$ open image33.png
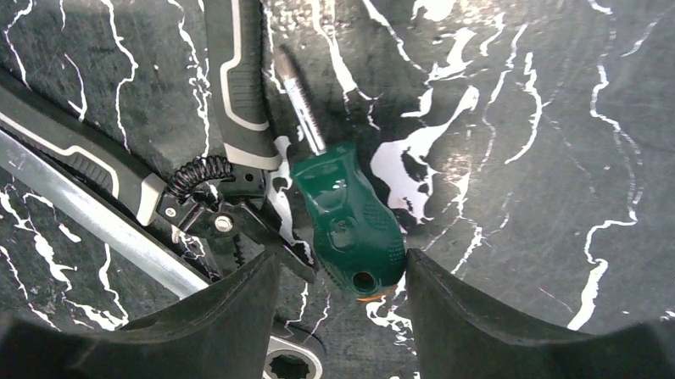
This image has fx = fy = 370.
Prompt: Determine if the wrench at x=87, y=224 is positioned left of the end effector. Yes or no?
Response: yes

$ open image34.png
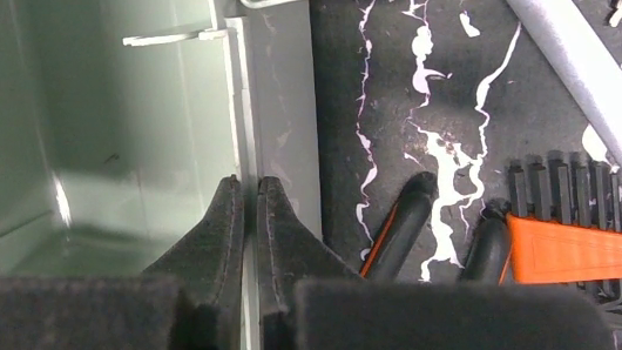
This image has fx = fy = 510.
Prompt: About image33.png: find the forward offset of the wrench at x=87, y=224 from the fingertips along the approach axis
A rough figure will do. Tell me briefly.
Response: Around 2 centimeters to go.

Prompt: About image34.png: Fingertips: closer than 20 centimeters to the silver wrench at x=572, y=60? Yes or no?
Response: yes

